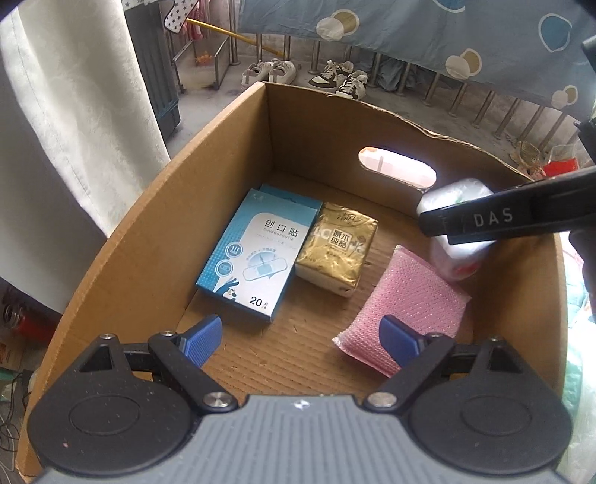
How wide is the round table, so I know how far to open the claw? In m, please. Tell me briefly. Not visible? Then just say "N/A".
N/A
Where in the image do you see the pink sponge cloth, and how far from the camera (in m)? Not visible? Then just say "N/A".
(x=413, y=301), 0.218 metres
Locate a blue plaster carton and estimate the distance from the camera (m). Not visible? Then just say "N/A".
(x=257, y=249), 0.236 metres
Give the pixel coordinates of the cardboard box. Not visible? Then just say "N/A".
(x=157, y=209)
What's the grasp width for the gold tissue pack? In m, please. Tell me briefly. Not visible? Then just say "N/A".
Just about 0.054 metres.
